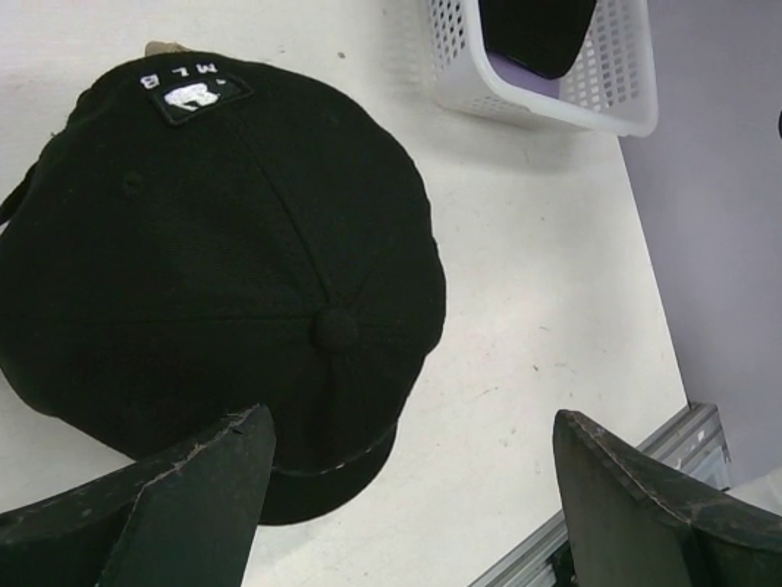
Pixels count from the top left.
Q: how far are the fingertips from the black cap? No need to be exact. 92 millimeters
